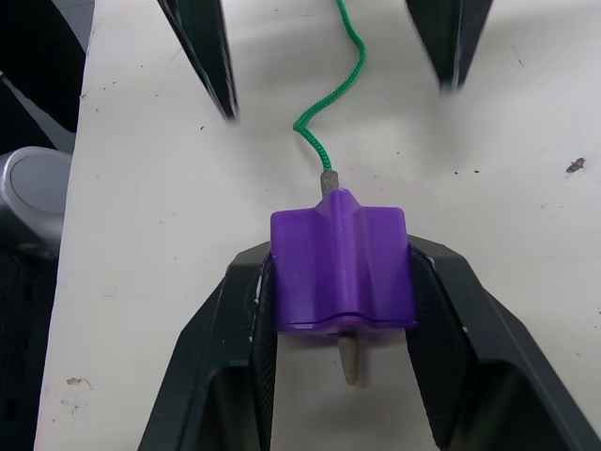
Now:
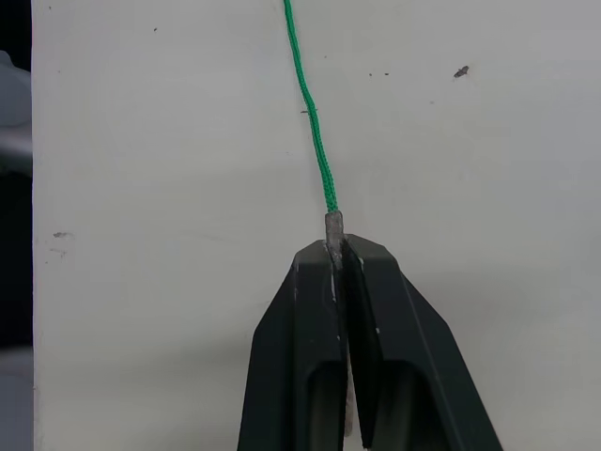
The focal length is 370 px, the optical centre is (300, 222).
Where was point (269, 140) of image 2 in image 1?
hidden
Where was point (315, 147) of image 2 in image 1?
hidden
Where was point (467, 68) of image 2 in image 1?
[582, 160]
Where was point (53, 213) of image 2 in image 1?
[71, 351]
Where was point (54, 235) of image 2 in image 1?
[69, 380]
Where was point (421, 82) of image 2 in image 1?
[522, 179]
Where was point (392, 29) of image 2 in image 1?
[475, 116]
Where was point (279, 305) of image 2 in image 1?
on the gripper
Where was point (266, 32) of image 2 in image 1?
[325, 125]
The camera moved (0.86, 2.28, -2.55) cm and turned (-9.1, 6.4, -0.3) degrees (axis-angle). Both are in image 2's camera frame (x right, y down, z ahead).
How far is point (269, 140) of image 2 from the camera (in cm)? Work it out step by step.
Match in image 1: hidden, so can't triangulate
Estimated depth ≈ 13.1 cm
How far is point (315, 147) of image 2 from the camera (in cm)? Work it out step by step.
Match in image 1: hidden, so can't triangulate
Estimated depth ≈ 12.9 cm
